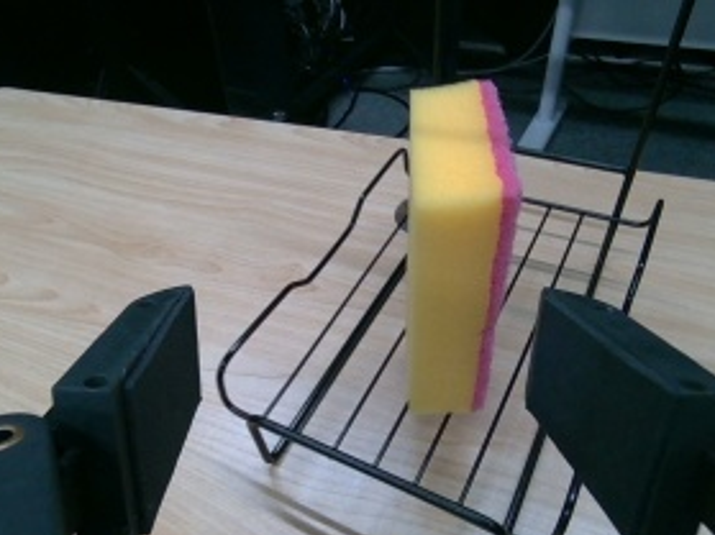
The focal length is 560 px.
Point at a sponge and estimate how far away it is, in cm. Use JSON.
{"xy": [465, 183], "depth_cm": 15.8}
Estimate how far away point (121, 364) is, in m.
0.07
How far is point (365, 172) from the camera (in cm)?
41.8
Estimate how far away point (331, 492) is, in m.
0.25
